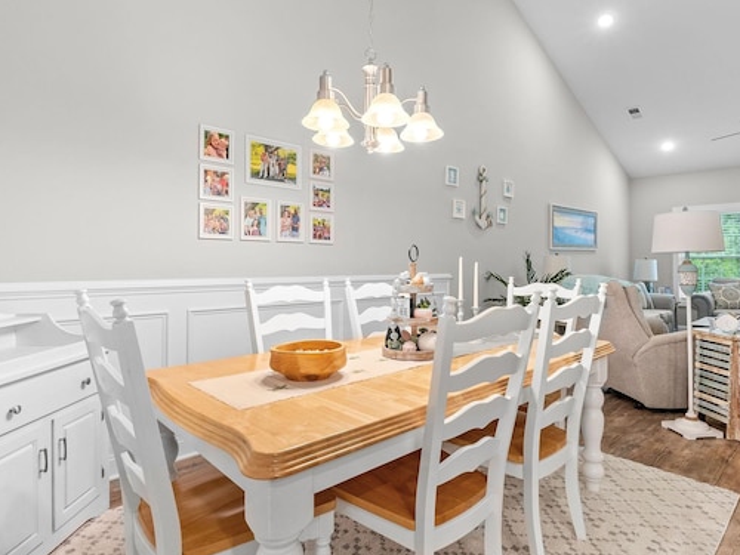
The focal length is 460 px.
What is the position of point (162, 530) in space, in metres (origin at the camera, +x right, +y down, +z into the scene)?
(-0.47, 0.57, 1.08)

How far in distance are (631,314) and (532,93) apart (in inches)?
128

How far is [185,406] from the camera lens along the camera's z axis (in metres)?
1.25

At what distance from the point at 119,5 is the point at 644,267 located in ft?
23.7

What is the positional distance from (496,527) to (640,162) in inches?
294

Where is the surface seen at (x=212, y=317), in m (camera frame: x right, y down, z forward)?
(-0.94, 0.24, 2.81)

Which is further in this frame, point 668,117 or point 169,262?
point 668,117

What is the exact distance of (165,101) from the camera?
264 centimetres

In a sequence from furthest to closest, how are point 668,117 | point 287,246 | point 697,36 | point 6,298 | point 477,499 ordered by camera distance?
point 668,117
point 697,36
point 287,246
point 6,298
point 477,499

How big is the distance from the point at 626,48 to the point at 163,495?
238 inches

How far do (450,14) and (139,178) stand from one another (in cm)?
333

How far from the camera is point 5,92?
7.16ft

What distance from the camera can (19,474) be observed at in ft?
5.43

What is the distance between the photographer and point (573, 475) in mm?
1791

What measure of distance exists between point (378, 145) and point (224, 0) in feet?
5.43

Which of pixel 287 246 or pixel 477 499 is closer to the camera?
pixel 477 499

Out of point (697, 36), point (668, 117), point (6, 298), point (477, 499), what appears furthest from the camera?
point (668, 117)

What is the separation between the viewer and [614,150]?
697 cm

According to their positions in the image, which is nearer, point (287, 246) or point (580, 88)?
point (287, 246)

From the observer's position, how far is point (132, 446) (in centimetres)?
114

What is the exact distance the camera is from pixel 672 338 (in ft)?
10.6

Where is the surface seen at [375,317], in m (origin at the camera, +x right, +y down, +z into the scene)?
(0.03, 0.22, 2.51)

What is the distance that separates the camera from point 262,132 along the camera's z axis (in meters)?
3.05
